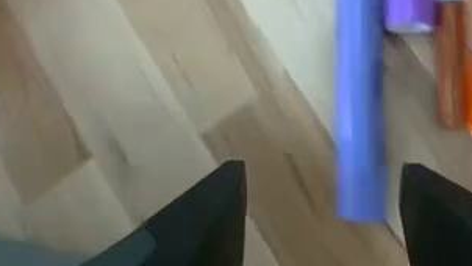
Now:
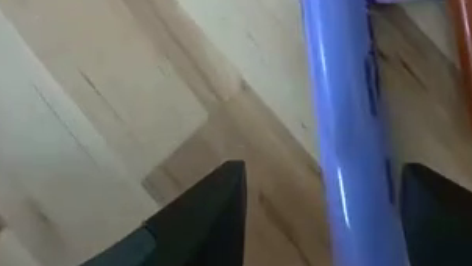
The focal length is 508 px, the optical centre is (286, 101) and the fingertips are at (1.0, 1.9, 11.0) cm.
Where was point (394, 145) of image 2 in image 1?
[386, 132]
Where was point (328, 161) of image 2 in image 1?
[340, 139]
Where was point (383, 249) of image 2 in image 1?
[369, 196]
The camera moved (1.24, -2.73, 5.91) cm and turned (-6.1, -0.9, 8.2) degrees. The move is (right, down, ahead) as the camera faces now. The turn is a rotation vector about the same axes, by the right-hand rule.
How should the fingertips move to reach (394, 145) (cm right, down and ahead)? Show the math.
Match in image 1: (386, 132)
Lens distortion: small
With the camera's turn undone = (386, 132) rotated by (6.1, 0.9, -8.2) degrees = (394, 63)
Disparity in y = 63 - 145 = -82 px
Pixels from centre = 63 - 101 = -38 px
Depth = (focal length × move down - pixels from centre × move ahead) / disparity = (508 × (-2.73) - (-38) × 5.91) / (-82) = (-1386.84 - (-224.58)) / (-82) = -1162.26 / (-82) = 14.2 cm
Right of the camera = (x - centre x) × depth / focal length = (394 - 286) × 14.2 / 508 = 3.0 cm
Down from the camera = (y - centre y) × depth / focal length = (145 - 101) × 14.2 / 508 = 1.2 cm
From the fingertips = (right, down, depth) - fingertips = (3.0, 1.2, 14.2) - (1.0, 1.9, 11.0) = (2.0, -0.7, 3.2) cm
Between the fingers? no
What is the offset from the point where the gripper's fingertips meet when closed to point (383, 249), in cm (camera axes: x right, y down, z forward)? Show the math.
Match in image 1: (369, 196)
Lens distortion: small
With the camera's turn undone = (369, 196) rotated by (6.1, 0.9, -8.2) degrees = (385, 128)
Disparity in y = 128 - 249 = -121 px
Pixels from centre = 128 - 101 = 27 px
Depth = (focal length × move down - pixels from centre × move ahead) / disparity = (508 × (-2.73) - 27 × 5.91) / (-121) = (-1386.84 - 159.57) / (-121) = -1546.41 / (-121) = 12.8 cm
Right of the camera = (x - centre x) × depth / focal length = (383 - 286) × 12.8 / 508 = 2.4 cm
Down from the camera = (y - centre y) × depth / focal length = (249 - 101) × 12.8 / 508 = 3.7 cm
From the fingertips = (right, down, depth) - fingertips = (2.4, 3.7, 12.8) - (1.0, 1.9, 11.0) = (1.4, 1.8, 1.8) cm
Between the fingers? no
